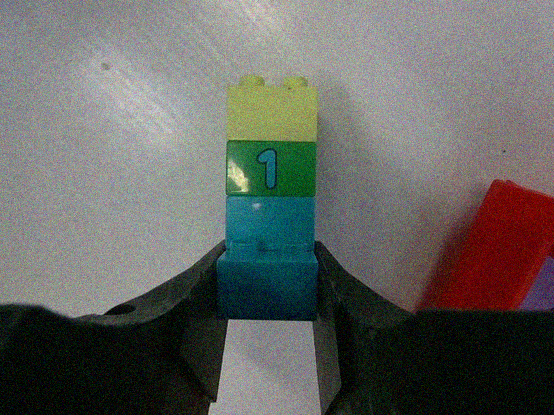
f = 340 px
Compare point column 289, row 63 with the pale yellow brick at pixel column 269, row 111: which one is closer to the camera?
The pale yellow brick at pixel column 269, row 111
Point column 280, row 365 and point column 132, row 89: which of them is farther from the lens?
Point column 280, row 365
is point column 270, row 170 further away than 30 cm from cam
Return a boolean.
False
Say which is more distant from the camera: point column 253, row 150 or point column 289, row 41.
Point column 289, row 41
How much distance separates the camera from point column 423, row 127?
15.5 cm
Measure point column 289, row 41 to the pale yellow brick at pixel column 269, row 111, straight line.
4.7 cm
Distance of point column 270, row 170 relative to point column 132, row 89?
8.1 cm
